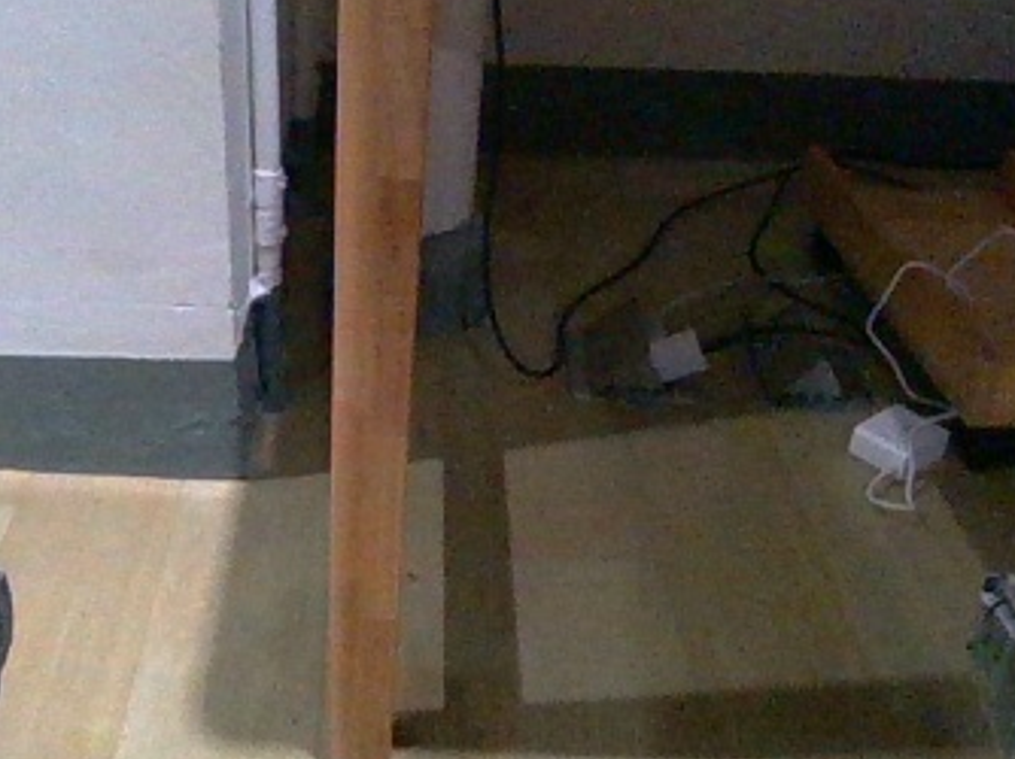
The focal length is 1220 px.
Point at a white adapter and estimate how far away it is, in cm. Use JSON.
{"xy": [901, 444], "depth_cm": 101.5}
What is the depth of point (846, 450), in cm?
103.6
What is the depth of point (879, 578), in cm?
89.6
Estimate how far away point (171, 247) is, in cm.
89.5
